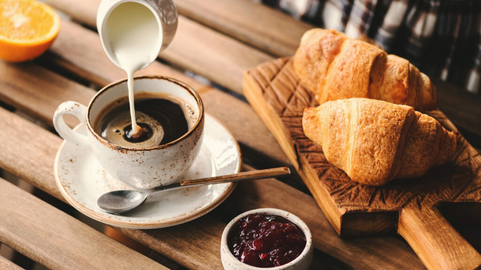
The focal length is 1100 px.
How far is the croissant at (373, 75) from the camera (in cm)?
94.5
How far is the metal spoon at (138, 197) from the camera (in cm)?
89.1
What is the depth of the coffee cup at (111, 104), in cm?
88.3
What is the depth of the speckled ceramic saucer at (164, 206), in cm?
90.0
